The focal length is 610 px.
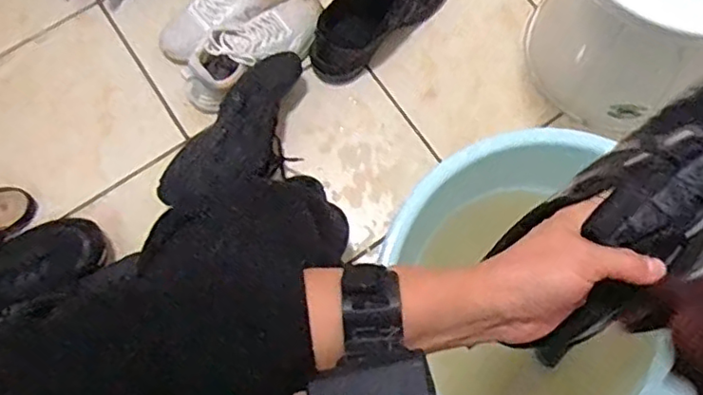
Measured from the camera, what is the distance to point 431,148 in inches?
37.51

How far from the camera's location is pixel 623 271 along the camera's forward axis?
362 mm

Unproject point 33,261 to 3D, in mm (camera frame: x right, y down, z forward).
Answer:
(-444, 88, 881)

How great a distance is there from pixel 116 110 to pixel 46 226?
217 mm

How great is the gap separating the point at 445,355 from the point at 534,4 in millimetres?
601

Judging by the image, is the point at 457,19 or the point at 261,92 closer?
the point at 261,92

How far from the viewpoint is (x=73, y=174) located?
38.36 inches

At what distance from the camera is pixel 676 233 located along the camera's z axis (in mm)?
376

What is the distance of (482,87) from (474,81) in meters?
0.02

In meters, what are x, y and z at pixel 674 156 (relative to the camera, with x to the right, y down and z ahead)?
(0.213, -0.028, 0.391)

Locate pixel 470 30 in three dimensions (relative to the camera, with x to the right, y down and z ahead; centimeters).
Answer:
(20.3, -28.2, 99.9)

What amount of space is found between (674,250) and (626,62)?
23.26 inches

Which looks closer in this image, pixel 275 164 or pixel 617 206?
pixel 617 206

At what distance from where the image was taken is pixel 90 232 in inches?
35.06

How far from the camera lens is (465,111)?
99.2cm

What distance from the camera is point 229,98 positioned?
893mm

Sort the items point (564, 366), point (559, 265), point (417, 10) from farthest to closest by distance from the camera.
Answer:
point (417, 10)
point (564, 366)
point (559, 265)

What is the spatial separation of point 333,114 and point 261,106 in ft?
0.45

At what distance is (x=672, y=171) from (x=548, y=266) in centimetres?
11.0

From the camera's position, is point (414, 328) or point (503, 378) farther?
point (503, 378)

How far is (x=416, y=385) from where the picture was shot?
337 millimetres

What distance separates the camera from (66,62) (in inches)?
42.24

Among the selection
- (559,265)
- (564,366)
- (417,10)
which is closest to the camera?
(559,265)
